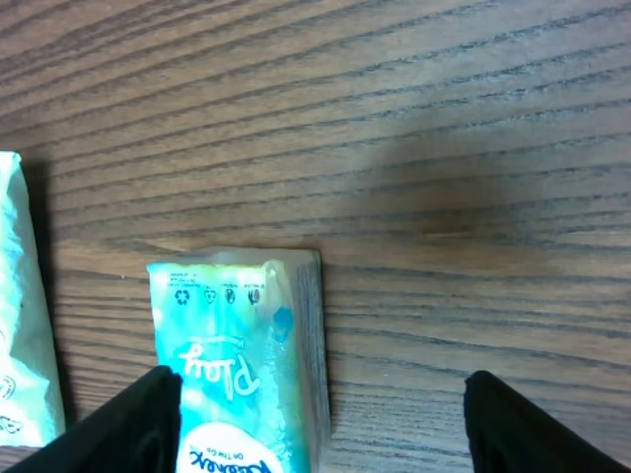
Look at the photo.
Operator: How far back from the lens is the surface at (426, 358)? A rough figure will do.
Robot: ~14 cm.
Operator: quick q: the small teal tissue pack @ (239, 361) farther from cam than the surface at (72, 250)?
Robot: No.
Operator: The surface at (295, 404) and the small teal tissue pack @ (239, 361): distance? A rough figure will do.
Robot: ~2 cm.
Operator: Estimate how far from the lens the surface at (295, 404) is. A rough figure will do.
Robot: ~13 cm.
